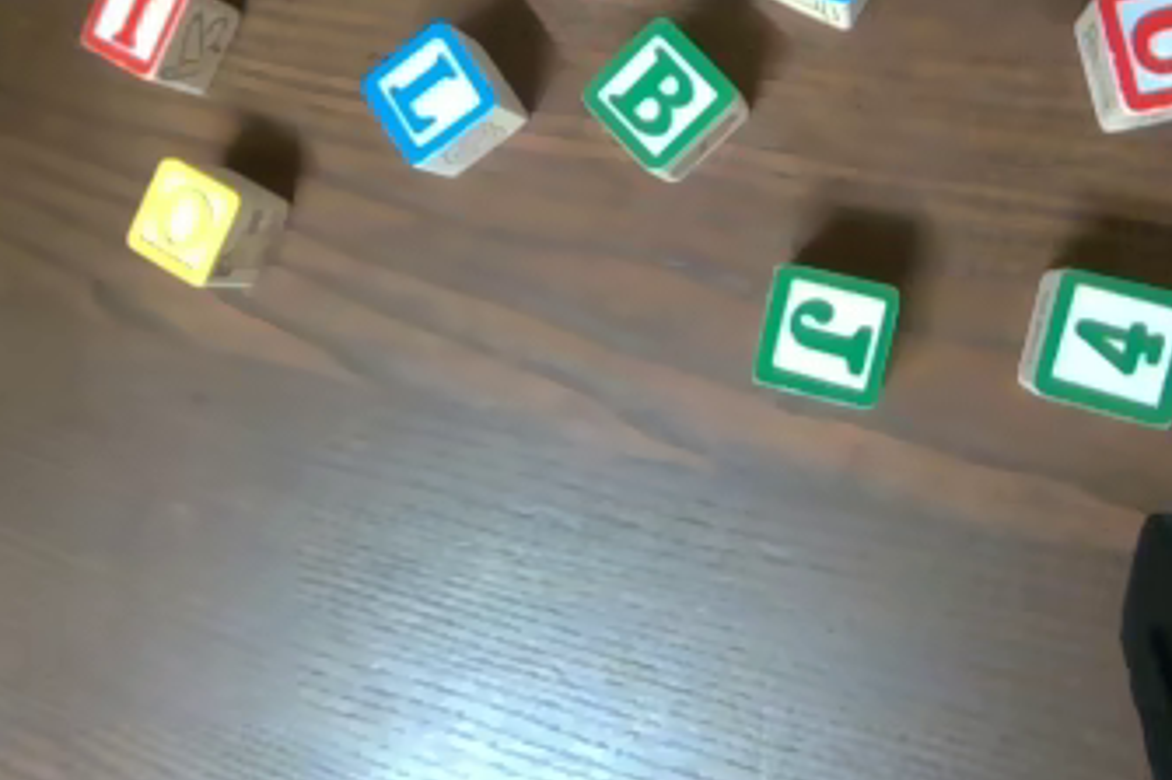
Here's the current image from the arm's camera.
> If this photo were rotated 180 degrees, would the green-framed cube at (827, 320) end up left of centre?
Yes.
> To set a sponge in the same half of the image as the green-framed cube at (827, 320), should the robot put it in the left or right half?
Right.
